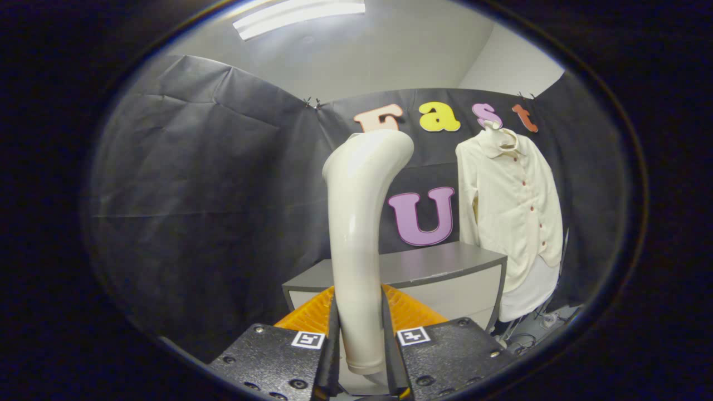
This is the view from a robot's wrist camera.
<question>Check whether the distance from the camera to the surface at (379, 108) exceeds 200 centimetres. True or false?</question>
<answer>false</answer>
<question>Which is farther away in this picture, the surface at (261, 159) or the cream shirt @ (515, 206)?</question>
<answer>surface at (261, 159)</answer>
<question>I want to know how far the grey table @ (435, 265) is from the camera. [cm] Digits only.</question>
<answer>37</answer>
